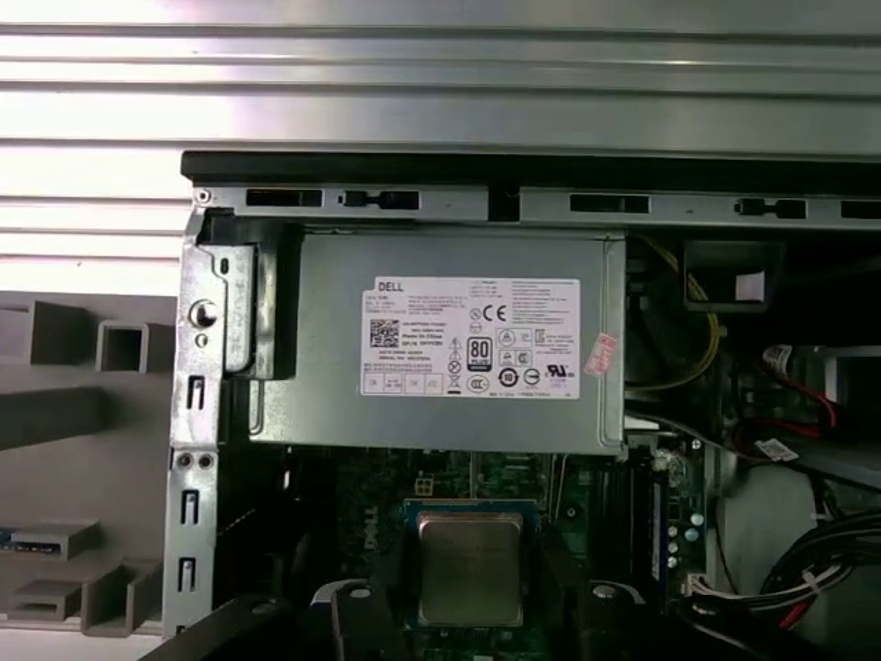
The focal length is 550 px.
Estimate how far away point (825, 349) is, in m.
0.250
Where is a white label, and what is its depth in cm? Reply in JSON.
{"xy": [441, 344], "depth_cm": 19.5}
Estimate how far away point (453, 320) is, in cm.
19.5
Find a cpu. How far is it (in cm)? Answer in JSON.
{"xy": [470, 565], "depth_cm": 14.9}
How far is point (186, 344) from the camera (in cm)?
18.4
